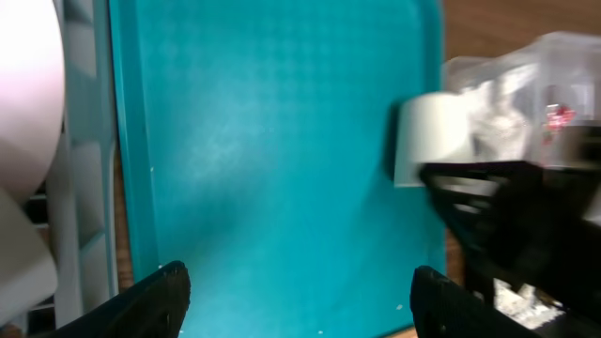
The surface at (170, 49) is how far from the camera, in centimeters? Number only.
23.1
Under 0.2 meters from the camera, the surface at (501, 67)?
no
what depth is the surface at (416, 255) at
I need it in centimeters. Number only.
34.2
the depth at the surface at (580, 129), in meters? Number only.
0.218
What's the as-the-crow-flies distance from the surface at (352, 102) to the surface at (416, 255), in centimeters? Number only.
18.6
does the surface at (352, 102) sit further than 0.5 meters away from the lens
no
